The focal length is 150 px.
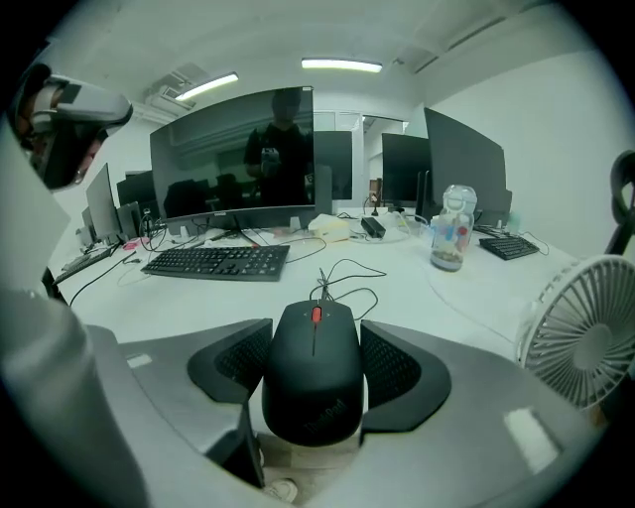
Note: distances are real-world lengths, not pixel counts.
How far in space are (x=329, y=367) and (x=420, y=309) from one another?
0.196 metres

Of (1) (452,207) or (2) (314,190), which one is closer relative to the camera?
(1) (452,207)

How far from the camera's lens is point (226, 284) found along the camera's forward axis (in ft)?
0.838

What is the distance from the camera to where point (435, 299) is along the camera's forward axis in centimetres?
20.2

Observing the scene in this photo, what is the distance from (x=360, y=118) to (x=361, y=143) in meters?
0.498

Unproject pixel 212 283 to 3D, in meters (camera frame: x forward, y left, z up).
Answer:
(0.255, 0.210, -0.070)

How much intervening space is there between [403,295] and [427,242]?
298mm

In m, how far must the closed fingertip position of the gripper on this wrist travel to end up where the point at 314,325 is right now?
0.025

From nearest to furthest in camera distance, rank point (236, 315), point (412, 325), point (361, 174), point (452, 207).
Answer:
point (412, 325) → point (236, 315) → point (452, 207) → point (361, 174)

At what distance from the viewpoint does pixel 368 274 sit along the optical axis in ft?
0.938

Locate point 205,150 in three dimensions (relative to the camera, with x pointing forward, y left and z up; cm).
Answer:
(33.4, 33.8, 29.3)

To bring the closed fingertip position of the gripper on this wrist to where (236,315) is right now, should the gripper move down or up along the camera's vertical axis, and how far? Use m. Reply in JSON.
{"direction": "down", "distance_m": 0.044}

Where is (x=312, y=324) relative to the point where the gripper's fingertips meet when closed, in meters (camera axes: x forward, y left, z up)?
(-0.023, -0.003, 0.007)

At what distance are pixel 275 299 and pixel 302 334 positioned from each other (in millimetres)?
162

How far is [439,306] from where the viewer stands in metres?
0.187

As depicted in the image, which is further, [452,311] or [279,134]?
[279,134]

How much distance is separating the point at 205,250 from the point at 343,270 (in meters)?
0.360

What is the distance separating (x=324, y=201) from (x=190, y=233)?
620 mm

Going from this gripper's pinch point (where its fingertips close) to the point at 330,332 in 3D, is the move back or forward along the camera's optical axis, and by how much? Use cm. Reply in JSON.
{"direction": "back", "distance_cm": 2.6}

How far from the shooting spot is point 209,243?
42.1 centimetres

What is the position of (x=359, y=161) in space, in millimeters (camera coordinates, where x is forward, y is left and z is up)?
(2540, -772, 1648)

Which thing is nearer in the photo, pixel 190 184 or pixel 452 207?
pixel 452 207

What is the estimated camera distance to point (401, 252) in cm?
37.0

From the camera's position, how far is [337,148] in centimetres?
65.8

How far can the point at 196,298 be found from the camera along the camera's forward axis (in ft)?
0.701

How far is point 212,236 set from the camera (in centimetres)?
47.9

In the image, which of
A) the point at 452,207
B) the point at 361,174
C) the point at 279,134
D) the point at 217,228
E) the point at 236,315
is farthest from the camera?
the point at 361,174
